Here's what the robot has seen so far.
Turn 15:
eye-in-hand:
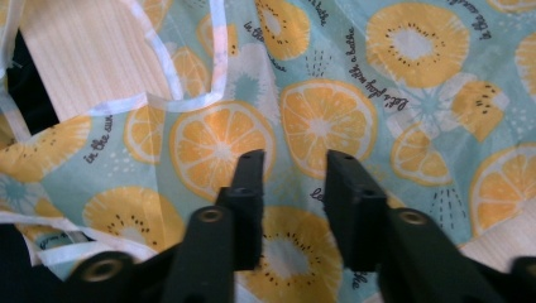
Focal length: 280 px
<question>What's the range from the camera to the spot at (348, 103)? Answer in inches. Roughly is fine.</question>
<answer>6 inches.</answer>
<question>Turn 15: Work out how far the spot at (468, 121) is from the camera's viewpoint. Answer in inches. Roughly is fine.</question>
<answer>6 inches.</answer>
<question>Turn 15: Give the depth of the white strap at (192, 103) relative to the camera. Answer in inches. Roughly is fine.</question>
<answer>6 inches.</answer>
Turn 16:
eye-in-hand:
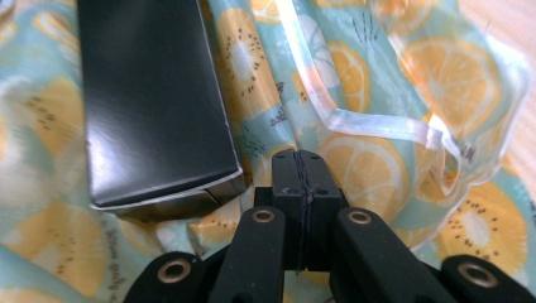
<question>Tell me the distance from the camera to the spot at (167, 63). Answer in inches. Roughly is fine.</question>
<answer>4 inches.</answer>
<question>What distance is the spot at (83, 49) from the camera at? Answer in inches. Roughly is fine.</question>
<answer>4 inches.</answer>
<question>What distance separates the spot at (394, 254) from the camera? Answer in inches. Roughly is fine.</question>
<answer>2 inches.</answer>
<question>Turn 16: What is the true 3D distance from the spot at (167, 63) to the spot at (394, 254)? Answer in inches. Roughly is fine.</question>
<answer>4 inches.</answer>
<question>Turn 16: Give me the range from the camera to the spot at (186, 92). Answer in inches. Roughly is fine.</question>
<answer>4 inches.</answer>
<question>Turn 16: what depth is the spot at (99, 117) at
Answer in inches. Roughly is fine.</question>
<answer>4 inches.</answer>
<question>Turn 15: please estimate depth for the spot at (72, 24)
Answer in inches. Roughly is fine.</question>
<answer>6 inches.</answer>
